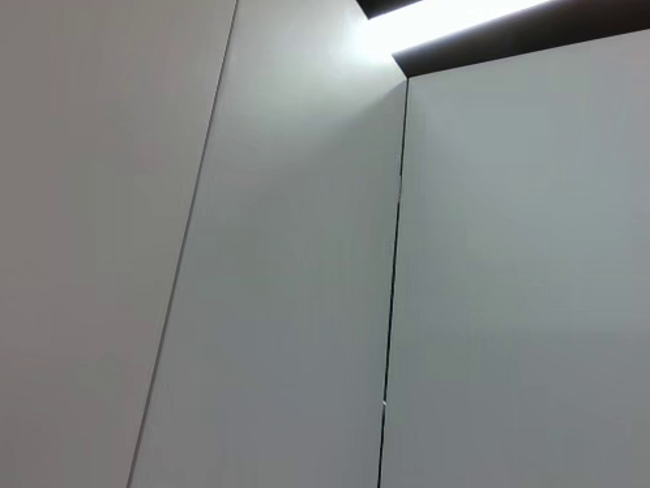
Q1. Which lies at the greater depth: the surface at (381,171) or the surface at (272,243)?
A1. surface at (381,171)

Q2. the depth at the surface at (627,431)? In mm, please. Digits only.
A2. 823

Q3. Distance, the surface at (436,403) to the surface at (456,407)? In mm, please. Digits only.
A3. 25

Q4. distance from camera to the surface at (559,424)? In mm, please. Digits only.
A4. 860

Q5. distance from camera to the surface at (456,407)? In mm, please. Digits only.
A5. 927

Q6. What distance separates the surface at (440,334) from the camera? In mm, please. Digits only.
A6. 984

